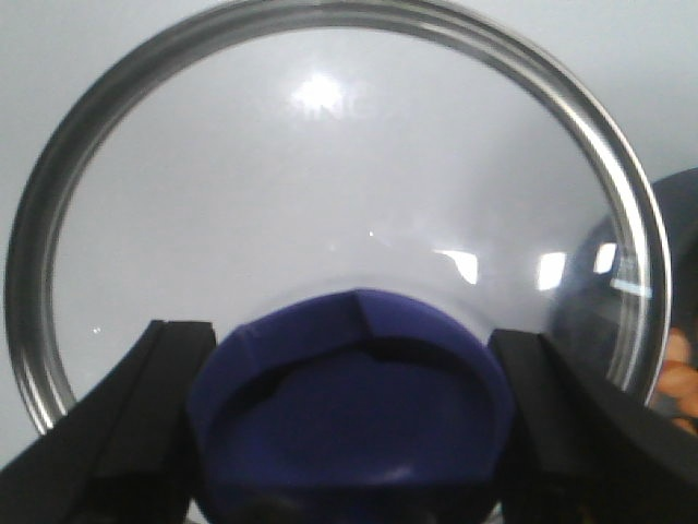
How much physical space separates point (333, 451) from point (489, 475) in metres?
0.025

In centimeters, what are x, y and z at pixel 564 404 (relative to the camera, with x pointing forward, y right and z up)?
(8.9, 3.5, -2.7)

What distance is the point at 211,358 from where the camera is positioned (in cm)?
8.5

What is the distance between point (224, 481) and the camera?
0.267ft

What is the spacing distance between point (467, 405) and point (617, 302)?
0.128 metres

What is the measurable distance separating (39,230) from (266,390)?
0.454ft

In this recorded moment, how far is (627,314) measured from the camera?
0.601ft

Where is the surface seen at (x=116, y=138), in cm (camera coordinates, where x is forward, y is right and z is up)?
(26.2, -11.4, 4.8)

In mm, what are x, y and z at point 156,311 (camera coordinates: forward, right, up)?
(278, -100, -38)

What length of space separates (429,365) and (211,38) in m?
0.153

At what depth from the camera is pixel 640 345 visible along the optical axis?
18.0 cm

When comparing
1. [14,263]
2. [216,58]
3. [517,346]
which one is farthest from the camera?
[216,58]

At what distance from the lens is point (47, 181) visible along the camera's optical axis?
0.181 m

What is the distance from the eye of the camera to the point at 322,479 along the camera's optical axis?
3.21 inches

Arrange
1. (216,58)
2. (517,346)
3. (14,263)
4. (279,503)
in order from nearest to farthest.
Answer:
(279,503), (517,346), (14,263), (216,58)

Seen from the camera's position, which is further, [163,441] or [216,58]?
[216,58]

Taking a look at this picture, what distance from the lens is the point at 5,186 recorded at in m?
0.273

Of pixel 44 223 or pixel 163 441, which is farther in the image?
pixel 44 223

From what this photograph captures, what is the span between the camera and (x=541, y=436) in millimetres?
83

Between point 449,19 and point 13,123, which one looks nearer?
point 449,19

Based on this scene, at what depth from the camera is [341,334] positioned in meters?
0.081

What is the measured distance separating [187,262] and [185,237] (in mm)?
13
